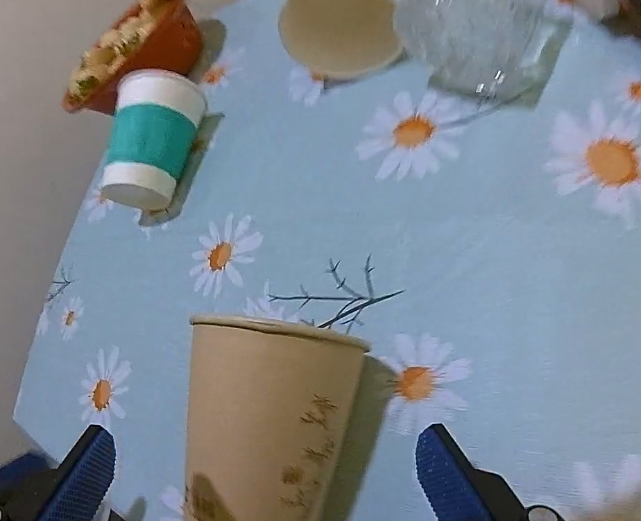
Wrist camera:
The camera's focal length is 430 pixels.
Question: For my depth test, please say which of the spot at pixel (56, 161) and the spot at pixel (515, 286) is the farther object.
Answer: The spot at pixel (56, 161)

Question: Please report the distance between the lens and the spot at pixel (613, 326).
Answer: About 133 millimetres

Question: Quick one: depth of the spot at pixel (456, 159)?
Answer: About 199 millimetres

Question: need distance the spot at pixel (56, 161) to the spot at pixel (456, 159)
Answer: About 676 millimetres

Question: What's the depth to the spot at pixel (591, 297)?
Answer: About 142 millimetres

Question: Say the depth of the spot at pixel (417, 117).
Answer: About 223 millimetres

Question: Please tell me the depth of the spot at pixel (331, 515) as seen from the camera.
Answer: About 155 millimetres

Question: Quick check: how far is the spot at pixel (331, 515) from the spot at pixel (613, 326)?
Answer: About 138 millimetres

